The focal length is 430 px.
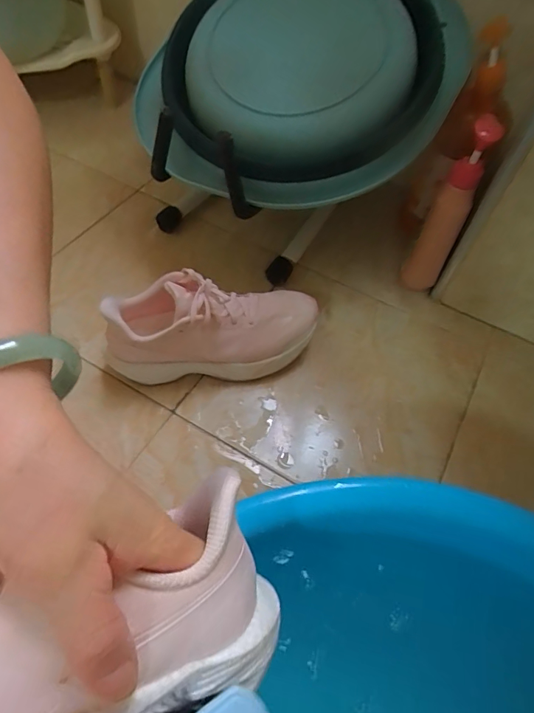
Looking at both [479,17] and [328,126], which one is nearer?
[328,126]

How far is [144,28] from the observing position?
0.806 meters

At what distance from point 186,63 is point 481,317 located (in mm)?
511

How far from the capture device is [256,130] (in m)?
0.502

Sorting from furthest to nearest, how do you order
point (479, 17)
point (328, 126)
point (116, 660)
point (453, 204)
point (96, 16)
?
point (96, 16) > point (479, 17) > point (453, 204) > point (328, 126) > point (116, 660)

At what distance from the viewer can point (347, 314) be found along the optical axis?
0.606m

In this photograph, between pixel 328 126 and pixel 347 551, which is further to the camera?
pixel 328 126

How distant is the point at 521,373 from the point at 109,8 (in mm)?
965

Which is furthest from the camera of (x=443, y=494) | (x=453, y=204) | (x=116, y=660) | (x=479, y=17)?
(x=479, y=17)

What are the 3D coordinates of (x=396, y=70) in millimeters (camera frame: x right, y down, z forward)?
(145, -321, 487)

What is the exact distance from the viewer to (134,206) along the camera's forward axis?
0.715m

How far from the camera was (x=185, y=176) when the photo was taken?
0.530 meters

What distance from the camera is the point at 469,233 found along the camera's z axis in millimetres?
557

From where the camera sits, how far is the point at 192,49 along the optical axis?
0.516 metres

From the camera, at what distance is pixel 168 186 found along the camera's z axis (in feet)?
2.313

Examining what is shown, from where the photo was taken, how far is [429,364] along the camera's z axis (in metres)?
0.570

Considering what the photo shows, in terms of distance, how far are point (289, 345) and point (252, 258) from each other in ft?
0.704

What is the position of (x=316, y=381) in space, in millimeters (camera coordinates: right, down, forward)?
(63, 31, 547)

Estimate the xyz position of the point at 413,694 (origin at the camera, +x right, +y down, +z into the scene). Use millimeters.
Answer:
(109, 253, 324)

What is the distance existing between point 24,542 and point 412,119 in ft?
1.757

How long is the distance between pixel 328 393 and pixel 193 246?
32.4cm

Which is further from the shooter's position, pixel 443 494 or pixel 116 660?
pixel 443 494

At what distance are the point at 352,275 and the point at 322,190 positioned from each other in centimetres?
17.1
